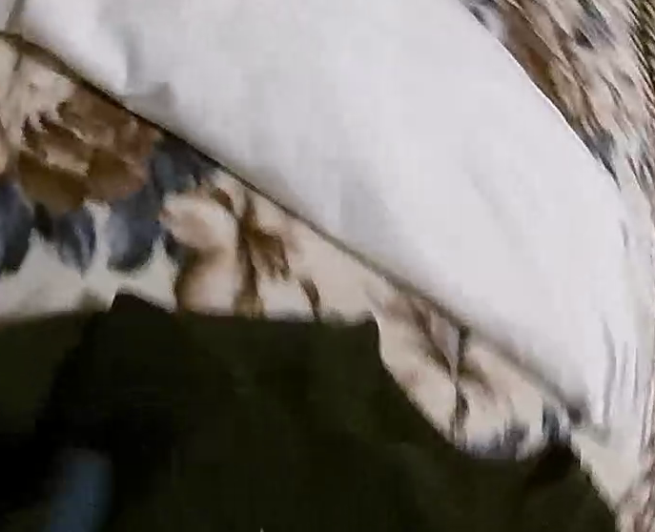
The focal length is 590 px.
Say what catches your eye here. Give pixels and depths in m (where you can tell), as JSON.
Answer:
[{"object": "black garment", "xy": [254, 419]}, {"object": "folded white cloth", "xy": [311, 75], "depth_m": 0.231}]

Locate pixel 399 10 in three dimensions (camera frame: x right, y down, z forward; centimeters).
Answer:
(4.1, -13.4, 28.5)

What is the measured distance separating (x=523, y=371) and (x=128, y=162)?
0.801 ft

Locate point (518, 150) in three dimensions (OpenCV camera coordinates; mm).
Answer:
(116, -69, 331)

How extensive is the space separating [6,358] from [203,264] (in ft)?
0.254

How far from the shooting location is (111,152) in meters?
0.186

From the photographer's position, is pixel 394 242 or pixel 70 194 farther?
pixel 394 242

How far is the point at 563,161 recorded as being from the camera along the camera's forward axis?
37.2 cm

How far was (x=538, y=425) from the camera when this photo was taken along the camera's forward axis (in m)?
0.326

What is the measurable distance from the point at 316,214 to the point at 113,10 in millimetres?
111

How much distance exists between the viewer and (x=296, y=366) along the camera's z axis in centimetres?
20.1

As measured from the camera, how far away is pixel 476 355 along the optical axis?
295 mm

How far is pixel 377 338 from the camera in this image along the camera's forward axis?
0.239 m

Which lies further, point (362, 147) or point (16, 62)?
point (362, 147)

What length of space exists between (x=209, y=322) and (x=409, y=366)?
107 mm

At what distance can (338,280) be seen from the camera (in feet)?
0.793

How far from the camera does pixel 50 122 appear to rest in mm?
173

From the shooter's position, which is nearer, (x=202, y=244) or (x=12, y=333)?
(x=12, y=333)
